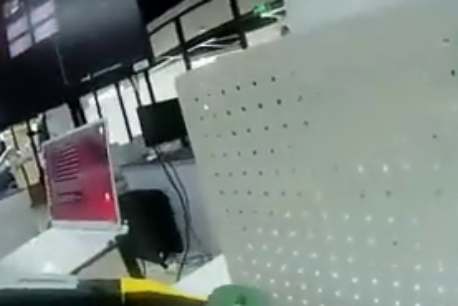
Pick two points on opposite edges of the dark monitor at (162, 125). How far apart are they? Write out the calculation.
Actual span ≈ 35.3 cm
Endpoints: (158, 104), (166, 142)
Apparent span = √((166 − 158)² + (142 − 104)²) = 39 px
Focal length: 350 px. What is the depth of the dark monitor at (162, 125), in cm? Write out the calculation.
Depth = focal length × actual span / apparent span = 350 × 35.3 / 39 = 316.8 cm
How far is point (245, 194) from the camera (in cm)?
44.4
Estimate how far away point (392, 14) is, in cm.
24.8
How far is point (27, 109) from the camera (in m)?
0.692
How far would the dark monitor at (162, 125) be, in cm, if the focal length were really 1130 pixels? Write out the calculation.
Depth = focal length × actual span / apparent span = 1130 × 35.3 / 39 = 1022.8 cm
